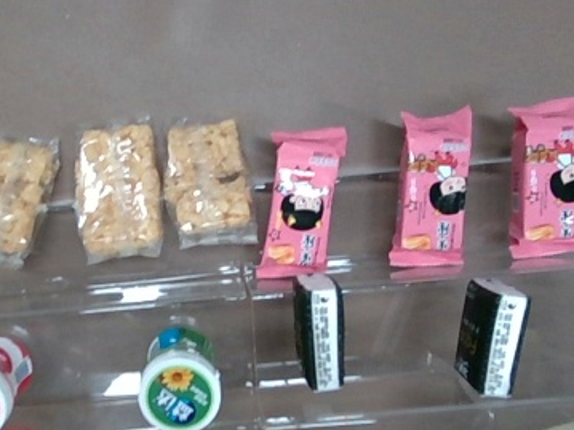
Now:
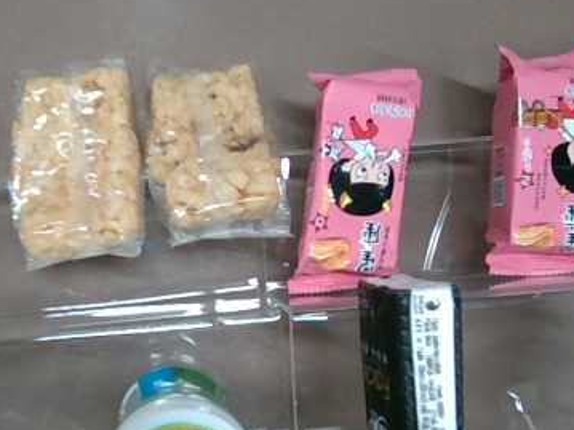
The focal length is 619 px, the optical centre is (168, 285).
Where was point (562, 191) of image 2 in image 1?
[436, 213]
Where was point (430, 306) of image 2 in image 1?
[323, 300]
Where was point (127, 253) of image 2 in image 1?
[151, 254]
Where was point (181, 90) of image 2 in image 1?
[187, 139]
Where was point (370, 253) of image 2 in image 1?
[307, 254]
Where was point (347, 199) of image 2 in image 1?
[293, 219]
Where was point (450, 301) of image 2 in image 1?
[334, 297]
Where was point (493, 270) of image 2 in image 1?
[392, 263]
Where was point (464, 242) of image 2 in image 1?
[385, 236]
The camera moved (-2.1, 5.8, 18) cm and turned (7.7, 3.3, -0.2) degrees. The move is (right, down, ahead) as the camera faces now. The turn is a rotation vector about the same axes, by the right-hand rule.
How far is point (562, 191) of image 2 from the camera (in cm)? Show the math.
Same point in image 1: (436, 213)
Lens distortion: small
Corrected for the turn = (436, 213) rotated by (-7.7, -3.3, 0.2) degrees = (393, 298)
Shift in x = 393 - 562 = -169 px
Pixels from centre = 393 - 168 = 225 px
Depth = (focal length * move right - pixels from centre * move ahead) / shift = (619 * (-2.1) - 225 * 18) / (-169) = (-1299.9 - 4050) / (-169) = -5349.9 / (-169) = 31.7 cm
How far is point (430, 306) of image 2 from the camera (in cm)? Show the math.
Same point in image 1: (323, 300)
Lens distortion: small
Corrected for the turn = (323, 300) rotated by (-7.7, -3.3, 0.2) degrees = (287, 384)
Shift in x = 287 - 430 = -143 px
Pixels from centre = 287 - 168 = 119 px
Depth = (focal length * move right - pixels from centre * move ahead) / shift = (619 * (-2.1) - 119 * 18) / (-143) = (-1299.9 - 2142) / (-143) = -3441.9 / (-143) = 24.1 cm
